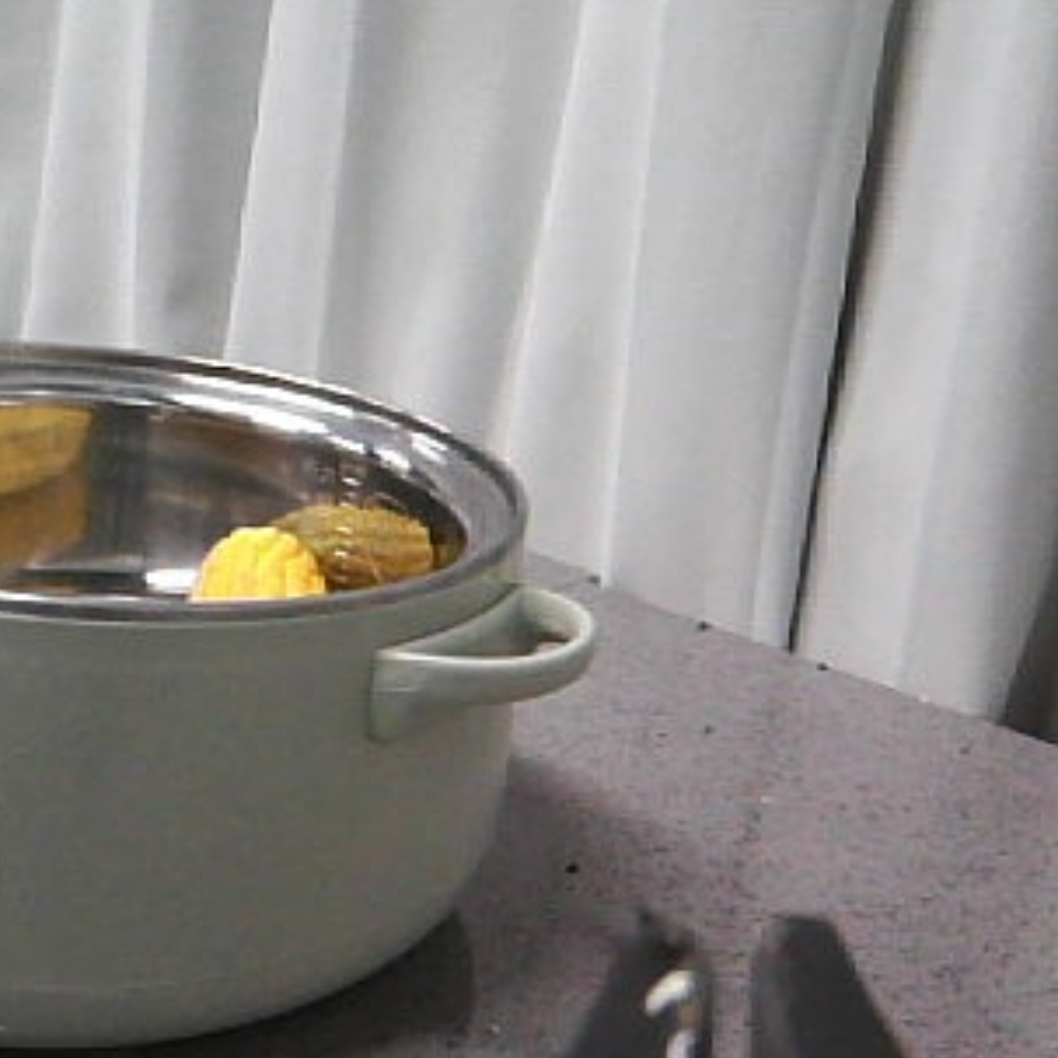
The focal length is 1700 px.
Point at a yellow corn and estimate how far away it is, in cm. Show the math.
Position in the image: (260, 570)
Endpoints: (202, 567), (317, 560)
Apparent size = √((317 − 202)² + (567 − 560)²) = 115 px
True size ≈ 3.8 cm
Depth = focal length × true size ÷ apparent size = 1700 × 3.8 ÷ 115 = 56.2 cm
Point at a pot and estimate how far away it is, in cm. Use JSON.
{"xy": [151, 832], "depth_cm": 41.6}
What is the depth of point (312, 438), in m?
0.588
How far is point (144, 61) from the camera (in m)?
0.939
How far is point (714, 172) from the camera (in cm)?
78.5
